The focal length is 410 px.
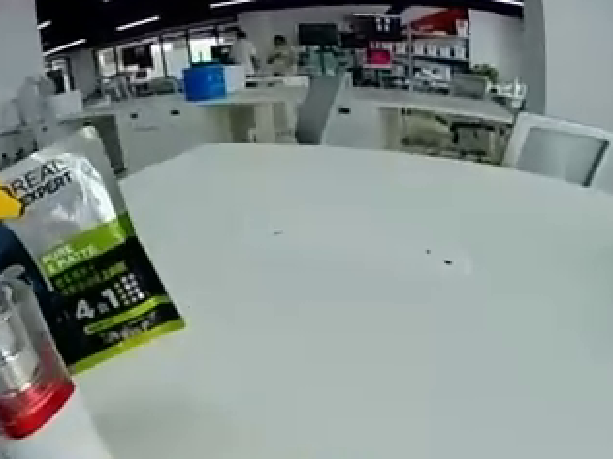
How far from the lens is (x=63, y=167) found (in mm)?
227

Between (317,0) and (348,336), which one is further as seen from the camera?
(317,0)

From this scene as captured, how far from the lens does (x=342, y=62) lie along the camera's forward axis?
483.4cm

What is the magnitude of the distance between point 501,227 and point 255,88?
9.925ft

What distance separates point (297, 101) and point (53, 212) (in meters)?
2.32

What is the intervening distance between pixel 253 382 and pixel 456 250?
12.97 inches

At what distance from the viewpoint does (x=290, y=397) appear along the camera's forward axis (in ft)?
0.92

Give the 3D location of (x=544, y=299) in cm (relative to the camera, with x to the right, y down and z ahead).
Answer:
(27.3, 6.4, 40.2)

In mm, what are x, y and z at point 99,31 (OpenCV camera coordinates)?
(-2765, -3022, 4917)

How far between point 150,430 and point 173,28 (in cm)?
600.1

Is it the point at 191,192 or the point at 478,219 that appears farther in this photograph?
the point at 191,192

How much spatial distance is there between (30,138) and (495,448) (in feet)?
13.46

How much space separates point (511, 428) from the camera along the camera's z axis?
0.808 feet

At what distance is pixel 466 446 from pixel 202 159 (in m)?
0.90

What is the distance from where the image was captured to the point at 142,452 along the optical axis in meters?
0.22

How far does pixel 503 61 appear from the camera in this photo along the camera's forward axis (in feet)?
15.19

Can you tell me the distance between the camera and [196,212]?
0.64 meters

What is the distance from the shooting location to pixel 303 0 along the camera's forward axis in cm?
520.5

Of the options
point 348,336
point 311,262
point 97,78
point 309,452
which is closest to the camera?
point 309,452

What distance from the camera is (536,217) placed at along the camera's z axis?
0.63 m

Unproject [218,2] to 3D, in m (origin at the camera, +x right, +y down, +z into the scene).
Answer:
(-1.058, -3.303, 5.147)

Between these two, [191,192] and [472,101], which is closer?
[191,192]

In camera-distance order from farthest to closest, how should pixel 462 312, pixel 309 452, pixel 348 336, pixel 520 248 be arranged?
1. pixel 520 248
2. pixel 462 312
3. pixel 348 336
4. pixel 309 452
